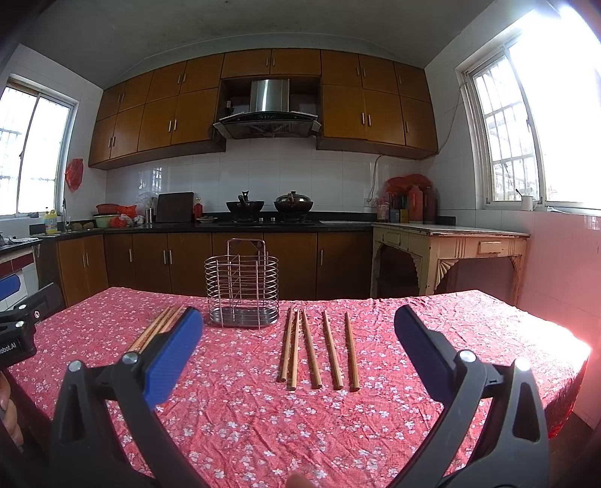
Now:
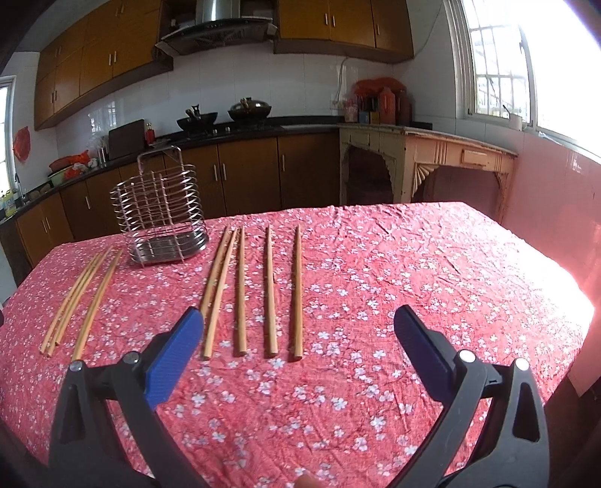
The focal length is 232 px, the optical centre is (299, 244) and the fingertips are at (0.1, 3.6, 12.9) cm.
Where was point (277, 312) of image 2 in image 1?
[339, 365]
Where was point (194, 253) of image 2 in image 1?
[268, 324]
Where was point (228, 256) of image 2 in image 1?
[296, 329]
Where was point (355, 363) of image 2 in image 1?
[392, 393]
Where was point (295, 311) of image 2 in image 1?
[352, 365]
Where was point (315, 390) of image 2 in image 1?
[368, 406]
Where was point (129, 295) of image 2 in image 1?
[215, 345]
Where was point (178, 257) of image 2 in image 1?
[255, 325]
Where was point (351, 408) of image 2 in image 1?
[391, 416]
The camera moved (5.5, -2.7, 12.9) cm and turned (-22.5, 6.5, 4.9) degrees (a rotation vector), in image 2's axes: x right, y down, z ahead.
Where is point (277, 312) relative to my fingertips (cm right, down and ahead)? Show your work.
Same point in image 1: (339, 365)
Lens distortion: too large to triangulate
Estimated depth ≈ 23.8 cm
Right of the camera ≈ -2.4 cm
Down from the camera ≈ 7.1 cm
Offset = (right, down, depth) - fingertips = (-2.4, 7.1, 23.8) - (0.1, 3.6, 12.9) = (-2.5, 3.5, 10.9) cm
Is that point where the fingertips would close? no
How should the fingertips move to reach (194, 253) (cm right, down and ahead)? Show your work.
Same point in image 1: (268, 324)
Lens distortion: too large to triangulate
Estimated depth ≈ 33.2 cm
Right of the camera ≈ -16.2 cm
Down from the camera ≈ 1.3 cm
Offset = (right, down, depth) - fingertips = (-16.2, 1.3, 33.2) - (0.1, 3.6, 12.9) = (-16.3, -2.3, 20.3) cm
Is that point where the fingertips would close? no
